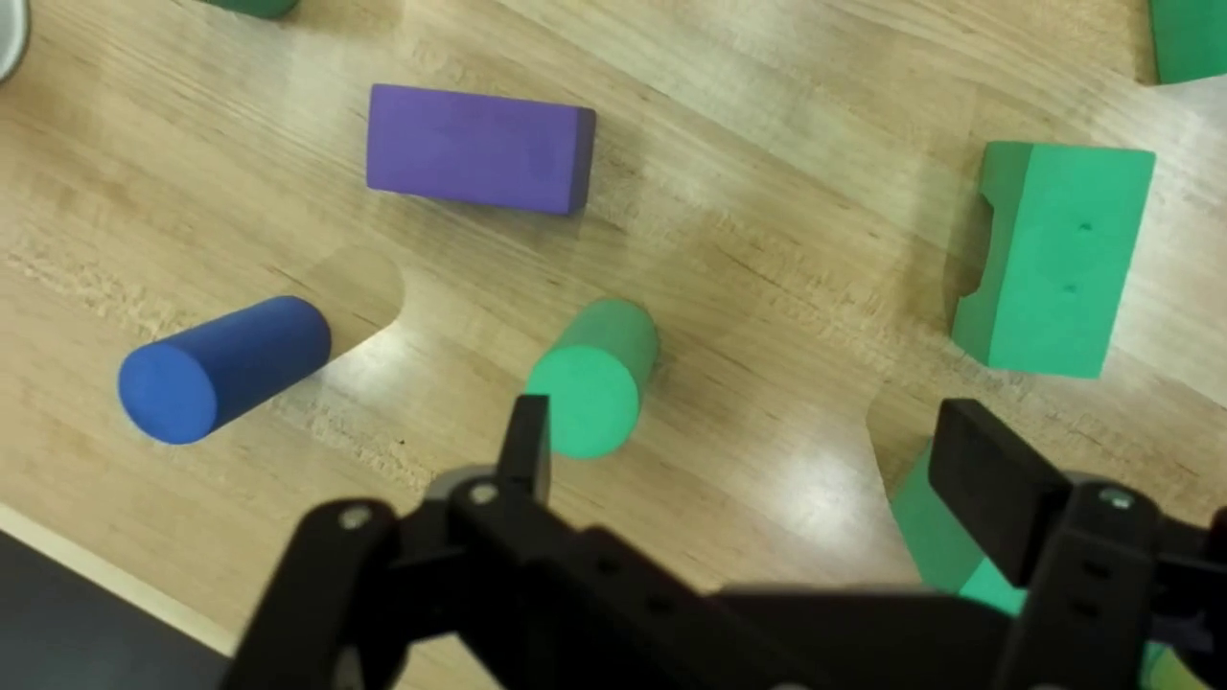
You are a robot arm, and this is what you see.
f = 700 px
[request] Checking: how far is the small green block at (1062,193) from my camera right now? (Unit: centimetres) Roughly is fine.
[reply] About 22 cm
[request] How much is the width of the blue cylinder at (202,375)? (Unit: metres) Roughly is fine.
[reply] About 0.04 m
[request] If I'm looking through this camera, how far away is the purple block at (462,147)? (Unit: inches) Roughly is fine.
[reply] About 10 in
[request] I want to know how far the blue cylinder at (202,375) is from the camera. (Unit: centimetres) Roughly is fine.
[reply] About 25 cm
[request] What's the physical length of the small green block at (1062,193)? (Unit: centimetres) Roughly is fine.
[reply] About 7 cm
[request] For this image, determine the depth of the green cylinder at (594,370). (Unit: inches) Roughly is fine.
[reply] About 9 in
